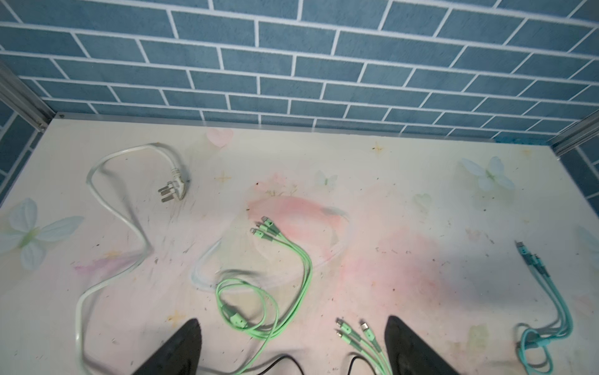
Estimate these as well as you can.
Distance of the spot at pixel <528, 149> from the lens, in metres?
Around 0.509 metres.
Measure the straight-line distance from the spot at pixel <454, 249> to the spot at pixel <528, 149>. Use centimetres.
Around 37.0 centimetres.
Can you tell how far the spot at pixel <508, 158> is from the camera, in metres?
Around 0.487 metres.
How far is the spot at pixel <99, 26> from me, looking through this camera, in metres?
Around 0.314 metres.
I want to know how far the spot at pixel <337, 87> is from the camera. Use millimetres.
Around 407 millimetres.
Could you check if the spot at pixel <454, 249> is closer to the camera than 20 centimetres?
No.
